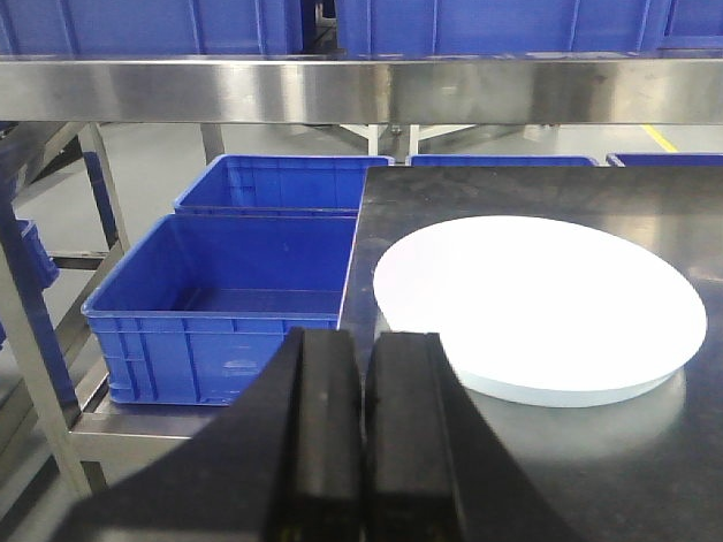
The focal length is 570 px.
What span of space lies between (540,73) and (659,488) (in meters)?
0.379

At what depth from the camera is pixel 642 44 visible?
0.554m

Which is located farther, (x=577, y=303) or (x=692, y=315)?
(x=577, y=303)

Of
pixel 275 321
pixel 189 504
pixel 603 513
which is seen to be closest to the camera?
pixel 189 504

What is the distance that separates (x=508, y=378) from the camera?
0.915ft

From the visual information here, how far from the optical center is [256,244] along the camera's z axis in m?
1.092

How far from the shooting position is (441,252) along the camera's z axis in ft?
1.326

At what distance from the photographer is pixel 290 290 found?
1.138 metres

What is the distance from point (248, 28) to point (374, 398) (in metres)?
0.558

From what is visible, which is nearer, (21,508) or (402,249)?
(402,249)

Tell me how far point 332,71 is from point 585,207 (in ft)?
0.843

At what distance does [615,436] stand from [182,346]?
0.654 m

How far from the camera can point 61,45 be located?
1.924 feet

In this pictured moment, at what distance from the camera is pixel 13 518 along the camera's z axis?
1197mm

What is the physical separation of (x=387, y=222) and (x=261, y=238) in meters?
0.650

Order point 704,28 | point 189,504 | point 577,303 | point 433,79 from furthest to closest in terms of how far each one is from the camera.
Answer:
point 704,28
point 433,79
point 577,303
point 189,504

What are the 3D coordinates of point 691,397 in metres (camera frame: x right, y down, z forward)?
(0.165, 0.063, 0.297)

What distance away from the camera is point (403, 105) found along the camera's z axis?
53.9cm

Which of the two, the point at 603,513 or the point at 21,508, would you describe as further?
the point at 21,508

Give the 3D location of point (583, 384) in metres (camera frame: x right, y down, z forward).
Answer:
(0.103, 0.053, 0.272)

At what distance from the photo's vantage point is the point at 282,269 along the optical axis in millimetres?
1117

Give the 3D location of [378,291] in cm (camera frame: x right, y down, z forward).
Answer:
(1.0, 1.2, 33.4)

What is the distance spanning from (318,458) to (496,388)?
218 millimetres
